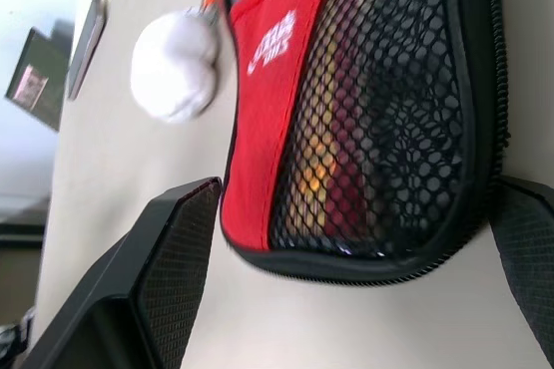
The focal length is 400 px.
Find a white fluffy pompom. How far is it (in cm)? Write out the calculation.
Location: (176, 48)
Opposite edges: (170, 122), (177, 12)
Span in the image = sqrt((177 - 170)^2 + (122 - 12)^2) = 110 px
Physical span ≈ 7.1 cm
Depth = focal length * physical span / span in the image = 400 * 7.1 / 110 = 25.8 cm
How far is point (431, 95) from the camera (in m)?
0.093
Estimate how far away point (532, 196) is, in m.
0.079
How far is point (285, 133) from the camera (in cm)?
13.8
